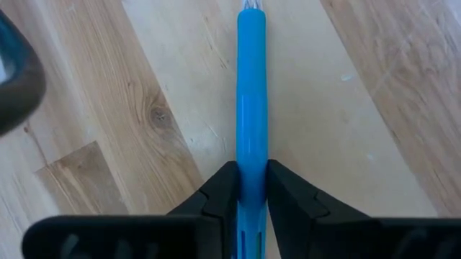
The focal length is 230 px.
1. What would it take, sideways and vertically, for the arm to point at the blue pen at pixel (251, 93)?
Jog 2 mm left and 37 mm up.
